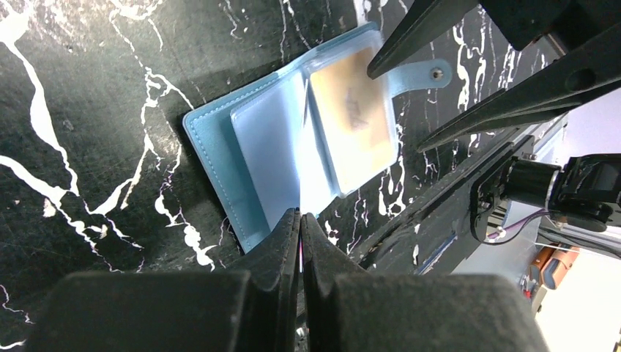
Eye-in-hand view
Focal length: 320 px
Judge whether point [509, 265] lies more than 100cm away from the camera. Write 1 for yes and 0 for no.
0
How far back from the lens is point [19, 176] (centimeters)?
12.3cm
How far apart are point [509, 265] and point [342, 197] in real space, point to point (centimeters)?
55.5cm
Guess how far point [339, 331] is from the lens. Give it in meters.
0.032m
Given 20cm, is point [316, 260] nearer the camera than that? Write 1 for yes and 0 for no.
1
